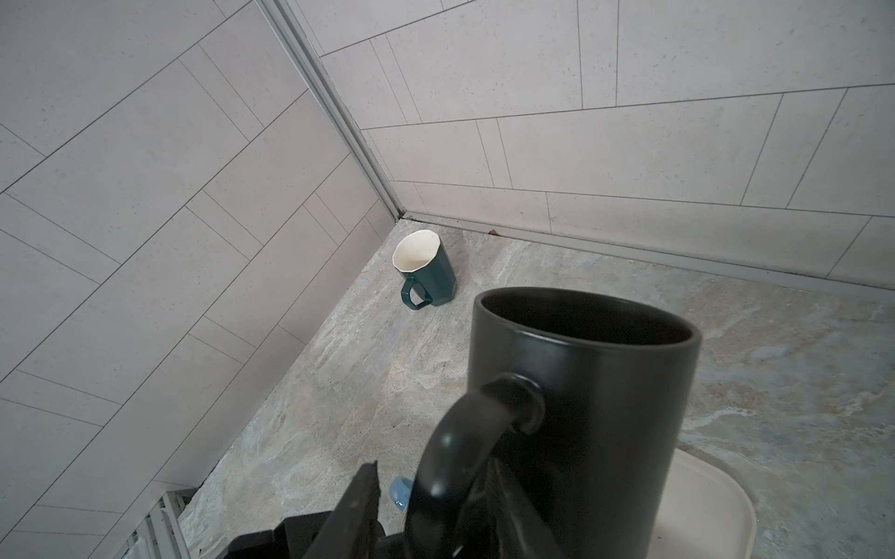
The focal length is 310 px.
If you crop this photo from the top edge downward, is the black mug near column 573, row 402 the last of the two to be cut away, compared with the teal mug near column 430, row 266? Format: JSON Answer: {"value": "yes"}
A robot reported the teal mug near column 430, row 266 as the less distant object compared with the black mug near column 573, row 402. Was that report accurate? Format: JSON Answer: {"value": "no"}
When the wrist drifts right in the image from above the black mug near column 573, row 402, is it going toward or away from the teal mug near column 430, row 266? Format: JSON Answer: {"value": "away from"}
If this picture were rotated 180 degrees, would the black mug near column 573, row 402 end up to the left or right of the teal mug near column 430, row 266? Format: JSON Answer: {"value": "left"}
